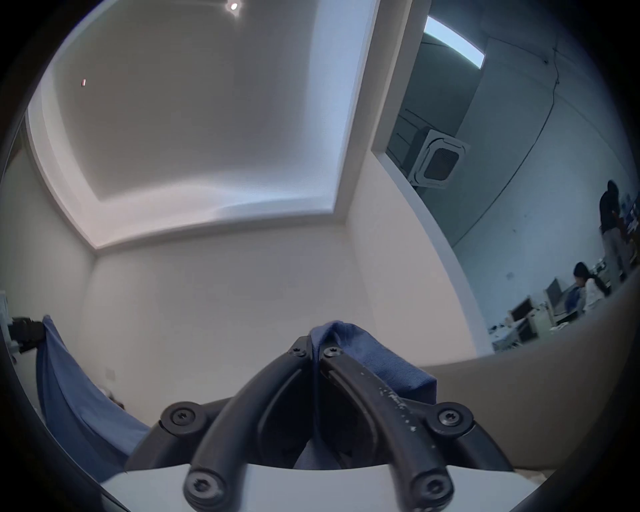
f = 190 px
Query: What's the depth to the spot at pixel 164,249, in feet? Tell me briefly.
Result: Depth: 4.9 ft.
Query: Can you tell me which is farther away, the spot at pixel 485,287 or the spot at pixel 219,112? Answer in a sentence.
Result: My answer is the spot at pixel 485,287.
Query: How much farther away does the spot at pixel 415,138 sit than the spot at pixel 260,130, in feet? Tell me briefly.
Result: About 3.9 ft further away.
Query: Estimate the distance that separates the spot at pixel 415,138 and the spot at pixel 219,112. I need it in feet. Tell me briefly.
Result: approx 9.1 ft
Query: From the camera, how far is the spot at pixel 251,123, in feet? Tell me briefly.
Result: Estimated at 3.6 ft.
